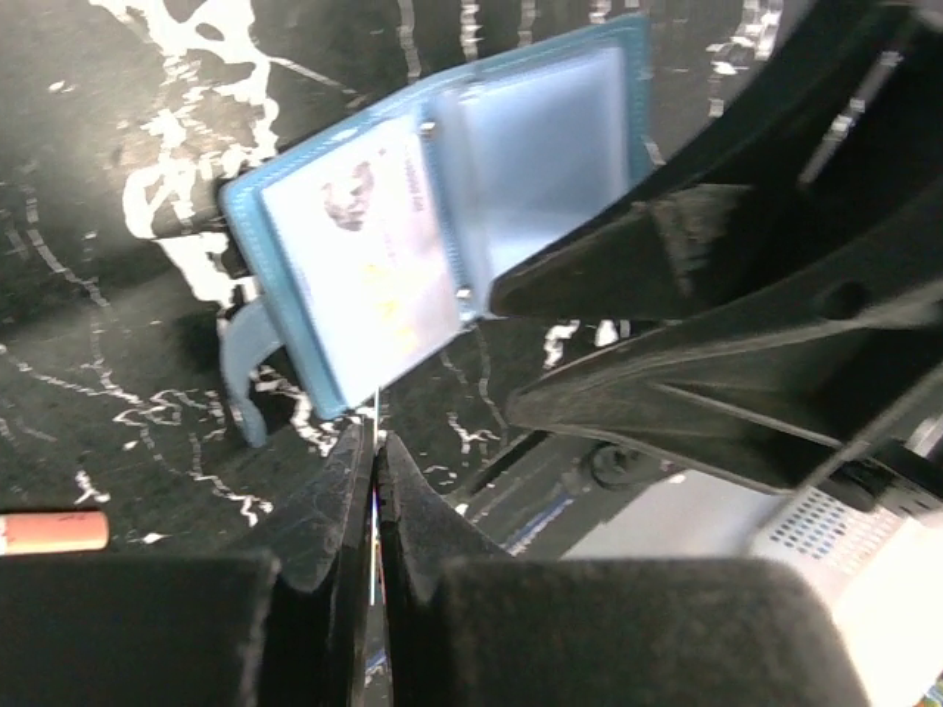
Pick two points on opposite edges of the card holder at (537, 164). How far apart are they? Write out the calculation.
Actual size: about 8.0 cm
Opposite edges: (376, 103), (494, 317)
Size in pixels = sqrt((494 - 376)^2 + (317 - 103)^2) = 244 px
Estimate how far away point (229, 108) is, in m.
0.18
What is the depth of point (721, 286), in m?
0.20
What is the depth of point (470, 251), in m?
0.25
